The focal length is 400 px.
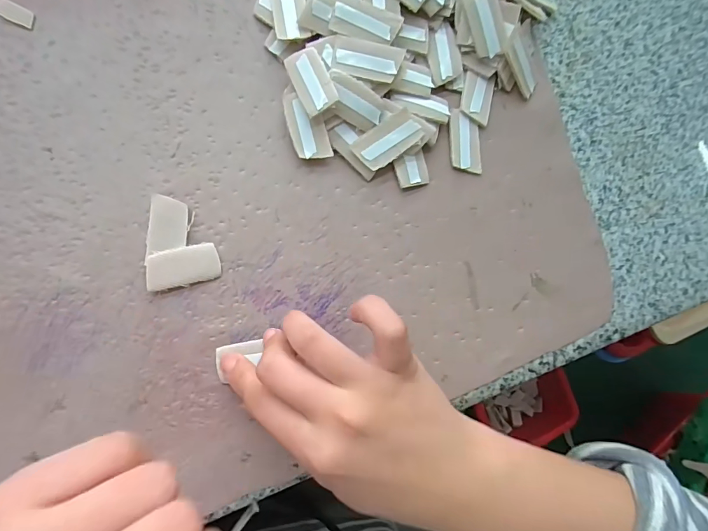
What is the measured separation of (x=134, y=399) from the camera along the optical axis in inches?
9.10

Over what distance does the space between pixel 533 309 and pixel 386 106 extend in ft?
0.56

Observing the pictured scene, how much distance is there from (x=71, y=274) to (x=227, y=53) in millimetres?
171

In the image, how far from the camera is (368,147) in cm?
26.0

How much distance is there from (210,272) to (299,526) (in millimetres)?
279

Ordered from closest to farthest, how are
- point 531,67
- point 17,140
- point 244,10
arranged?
point 17,140 < point 244,10 < point 531,67

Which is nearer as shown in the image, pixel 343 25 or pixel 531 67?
pixel 343 25

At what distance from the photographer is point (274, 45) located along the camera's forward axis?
0.851ft

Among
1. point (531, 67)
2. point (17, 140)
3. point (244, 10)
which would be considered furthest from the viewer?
point (531, 67)

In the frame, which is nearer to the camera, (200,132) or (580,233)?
(200,132)

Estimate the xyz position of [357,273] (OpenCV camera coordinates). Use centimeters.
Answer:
(0.2, 0.5, 26.5)

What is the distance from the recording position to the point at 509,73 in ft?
0.95

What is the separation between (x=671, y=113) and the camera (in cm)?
32.8

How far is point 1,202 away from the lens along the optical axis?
0.723 feet

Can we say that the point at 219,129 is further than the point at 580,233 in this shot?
No

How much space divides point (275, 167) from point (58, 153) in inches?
5.18

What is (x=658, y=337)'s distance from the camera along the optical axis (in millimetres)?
859

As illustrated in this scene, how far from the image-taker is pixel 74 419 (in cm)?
22.5

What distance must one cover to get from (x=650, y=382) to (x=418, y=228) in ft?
3.39

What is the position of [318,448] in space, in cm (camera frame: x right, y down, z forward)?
(-1.7, 8.5, 18.5)

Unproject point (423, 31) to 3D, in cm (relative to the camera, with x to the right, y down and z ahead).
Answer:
(4.5, -15.6, 27.2)

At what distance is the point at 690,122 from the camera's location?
33.0 cm

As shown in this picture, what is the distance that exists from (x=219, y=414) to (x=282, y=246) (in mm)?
111
